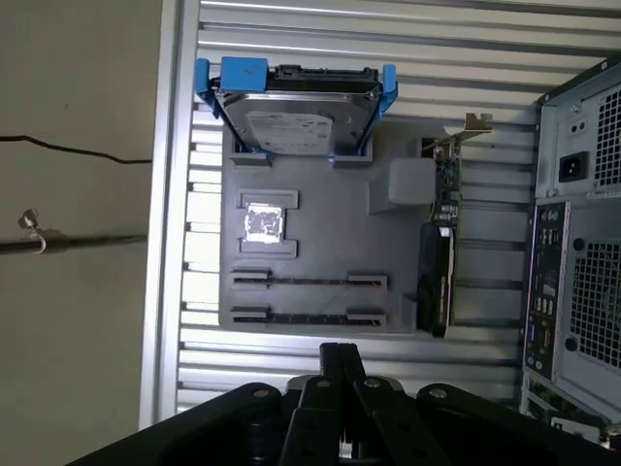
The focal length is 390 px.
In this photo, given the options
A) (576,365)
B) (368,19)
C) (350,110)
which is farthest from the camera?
(368,19)

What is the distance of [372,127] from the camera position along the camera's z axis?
27.9 centimetres

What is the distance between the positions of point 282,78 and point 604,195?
251mm

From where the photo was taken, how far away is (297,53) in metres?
0.375

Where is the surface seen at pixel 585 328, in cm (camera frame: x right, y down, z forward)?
(21.2, 7.1, 29.3)

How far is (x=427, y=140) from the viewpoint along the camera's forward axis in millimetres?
331

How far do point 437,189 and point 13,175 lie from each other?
130.5 centimetres

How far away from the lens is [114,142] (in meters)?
1.136

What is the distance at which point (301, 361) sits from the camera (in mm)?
379

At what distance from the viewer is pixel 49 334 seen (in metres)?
1.150

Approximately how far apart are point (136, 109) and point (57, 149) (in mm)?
261

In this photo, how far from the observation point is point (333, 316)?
1.213ft

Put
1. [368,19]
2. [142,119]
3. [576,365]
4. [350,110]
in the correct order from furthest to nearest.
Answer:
[142,119] > [368,19] > [576,365] > [350,110]

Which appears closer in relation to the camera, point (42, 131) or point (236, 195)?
point (236, 195)

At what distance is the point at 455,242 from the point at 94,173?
1151mm

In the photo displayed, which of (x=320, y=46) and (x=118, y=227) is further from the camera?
(x=118, y=227)

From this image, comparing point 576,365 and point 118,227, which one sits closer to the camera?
point 576,365

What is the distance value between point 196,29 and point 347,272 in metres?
0.279

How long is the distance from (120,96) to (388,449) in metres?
1.293

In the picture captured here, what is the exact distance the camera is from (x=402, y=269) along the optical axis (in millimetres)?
370

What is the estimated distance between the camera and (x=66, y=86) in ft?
3.726

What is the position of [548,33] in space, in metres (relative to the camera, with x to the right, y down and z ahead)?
(0.235, -0.201, 0.375)

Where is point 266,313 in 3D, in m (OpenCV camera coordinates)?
(-0.042, 0.071, 0.358)
